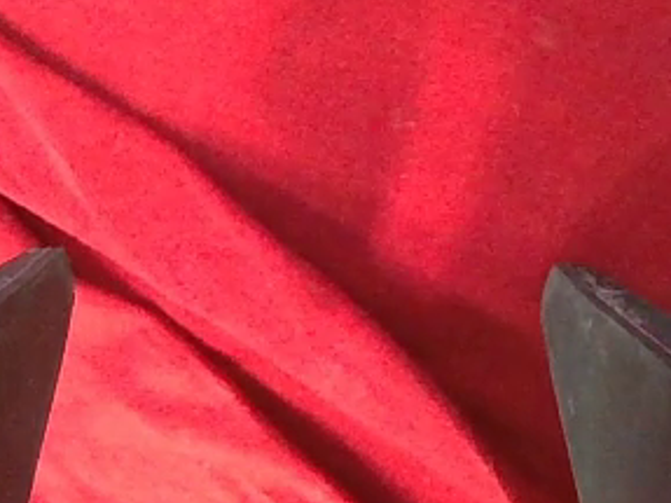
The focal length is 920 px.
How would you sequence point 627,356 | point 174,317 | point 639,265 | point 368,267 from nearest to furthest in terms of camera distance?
point 627,356
point 639,265
point 368,267
point 174,317

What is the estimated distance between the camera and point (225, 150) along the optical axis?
0.561 feet

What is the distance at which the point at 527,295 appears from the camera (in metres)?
0.157

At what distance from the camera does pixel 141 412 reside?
0.698 ft

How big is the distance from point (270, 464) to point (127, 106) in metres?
0.079

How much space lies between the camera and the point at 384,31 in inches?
5.86

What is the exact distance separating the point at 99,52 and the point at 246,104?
1.45 inches

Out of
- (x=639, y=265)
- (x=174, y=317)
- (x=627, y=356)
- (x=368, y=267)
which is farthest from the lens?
(x=174, y=317)

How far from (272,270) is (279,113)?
2.9 centimetres

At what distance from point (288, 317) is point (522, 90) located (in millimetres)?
61

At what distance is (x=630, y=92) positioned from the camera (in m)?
0.135

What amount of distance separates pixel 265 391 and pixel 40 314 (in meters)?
0.067

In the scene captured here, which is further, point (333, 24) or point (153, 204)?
point (153, 204)

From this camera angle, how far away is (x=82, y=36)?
0.595 ft

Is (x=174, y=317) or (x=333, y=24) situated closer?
(x=333, y=24)

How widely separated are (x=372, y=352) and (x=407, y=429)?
16mm

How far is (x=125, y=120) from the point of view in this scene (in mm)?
178

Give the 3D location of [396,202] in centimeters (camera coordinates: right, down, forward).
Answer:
(1.0, -0.9, 15.9)

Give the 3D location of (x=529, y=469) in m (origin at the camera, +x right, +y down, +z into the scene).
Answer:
(0.035, 0.039, 0.169)

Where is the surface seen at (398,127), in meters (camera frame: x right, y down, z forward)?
(0.011, -0.021, 0.154)

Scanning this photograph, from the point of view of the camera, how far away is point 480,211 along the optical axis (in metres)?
0.154

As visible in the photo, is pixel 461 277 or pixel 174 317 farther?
pixel 174 317

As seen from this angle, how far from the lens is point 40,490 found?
25.7 centimetres
